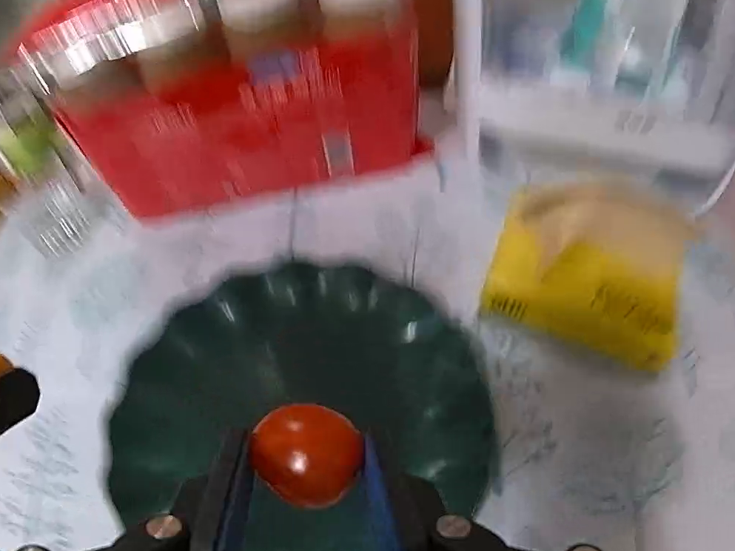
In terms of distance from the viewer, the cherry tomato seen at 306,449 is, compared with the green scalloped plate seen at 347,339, closer.
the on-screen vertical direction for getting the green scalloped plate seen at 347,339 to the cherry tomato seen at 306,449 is down
